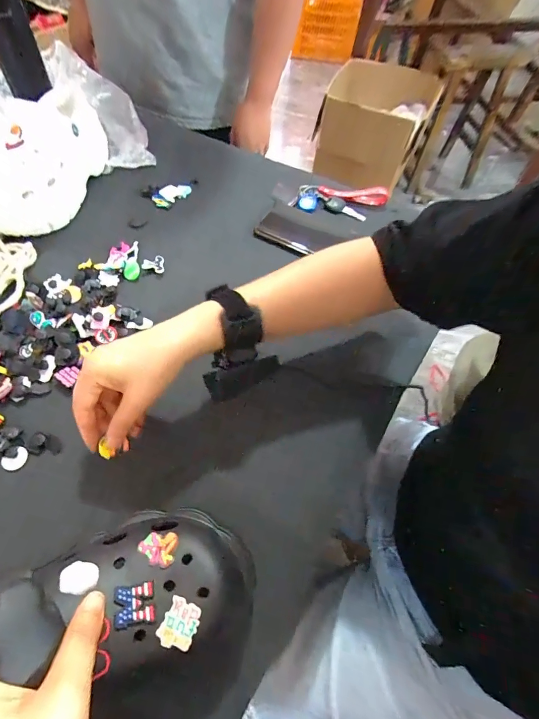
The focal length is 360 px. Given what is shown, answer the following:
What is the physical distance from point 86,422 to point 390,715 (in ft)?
1.54

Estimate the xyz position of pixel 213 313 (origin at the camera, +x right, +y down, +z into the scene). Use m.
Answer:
(-0.050, -0.035, 0.304)

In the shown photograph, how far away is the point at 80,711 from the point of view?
5.64 inches

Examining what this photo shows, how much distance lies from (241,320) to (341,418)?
172mm

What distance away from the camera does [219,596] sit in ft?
0.74

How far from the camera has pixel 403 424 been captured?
1.944 feet

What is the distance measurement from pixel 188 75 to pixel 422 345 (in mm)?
743

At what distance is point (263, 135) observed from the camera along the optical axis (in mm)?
891

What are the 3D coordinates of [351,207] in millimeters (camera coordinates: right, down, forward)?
(115, -218, 579)

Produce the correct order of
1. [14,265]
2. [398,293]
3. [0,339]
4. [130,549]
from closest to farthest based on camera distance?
1. [130,549]
2. [398,293]
3. [0,339]
4. [14,265]

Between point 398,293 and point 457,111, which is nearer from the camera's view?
point 398,293

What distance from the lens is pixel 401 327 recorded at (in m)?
0.46

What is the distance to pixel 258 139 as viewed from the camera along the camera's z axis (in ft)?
2.98

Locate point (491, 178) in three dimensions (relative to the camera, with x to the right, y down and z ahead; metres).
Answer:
(1.244, -1.005, 2.354)

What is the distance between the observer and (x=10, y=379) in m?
0.37

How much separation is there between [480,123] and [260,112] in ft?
5.89

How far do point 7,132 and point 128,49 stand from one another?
18.94 inches

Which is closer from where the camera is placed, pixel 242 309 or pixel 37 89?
pixel 242 309

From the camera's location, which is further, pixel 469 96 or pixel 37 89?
pixel 469 96

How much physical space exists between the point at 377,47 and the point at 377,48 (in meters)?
0.02

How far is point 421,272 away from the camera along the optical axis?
33.8 centimetres

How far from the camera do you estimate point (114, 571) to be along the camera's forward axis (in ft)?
0.73

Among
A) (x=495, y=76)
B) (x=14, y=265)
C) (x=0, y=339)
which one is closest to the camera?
(x=0, y=339)
